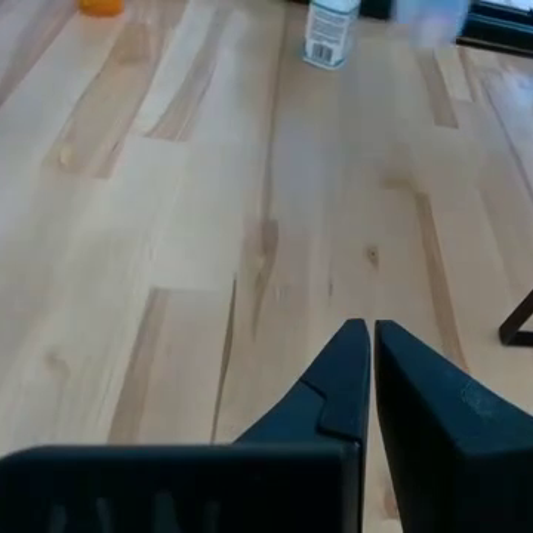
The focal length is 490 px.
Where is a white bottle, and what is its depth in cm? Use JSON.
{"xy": [332, 52], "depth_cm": 43.7}
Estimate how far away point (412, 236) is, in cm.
32.7
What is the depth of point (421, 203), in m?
0.351
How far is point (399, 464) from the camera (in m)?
0.082
